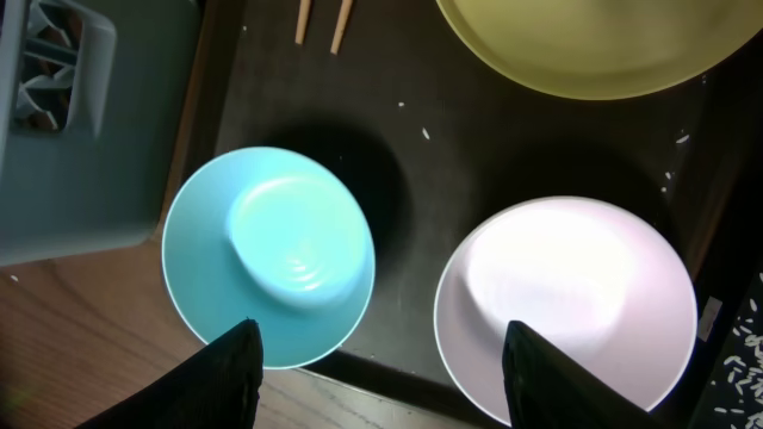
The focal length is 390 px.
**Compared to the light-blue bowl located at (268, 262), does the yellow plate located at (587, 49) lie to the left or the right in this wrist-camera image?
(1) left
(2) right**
2

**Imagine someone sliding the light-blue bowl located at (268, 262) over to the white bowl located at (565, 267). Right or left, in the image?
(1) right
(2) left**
1

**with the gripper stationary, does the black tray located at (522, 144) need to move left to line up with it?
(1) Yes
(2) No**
1

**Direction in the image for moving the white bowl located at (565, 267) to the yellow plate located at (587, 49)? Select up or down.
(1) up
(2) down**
1

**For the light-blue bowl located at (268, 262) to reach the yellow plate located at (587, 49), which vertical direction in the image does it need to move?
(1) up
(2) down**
1

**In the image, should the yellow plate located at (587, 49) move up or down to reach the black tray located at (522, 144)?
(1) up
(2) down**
2

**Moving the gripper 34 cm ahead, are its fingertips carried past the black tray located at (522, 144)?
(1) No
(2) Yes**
2

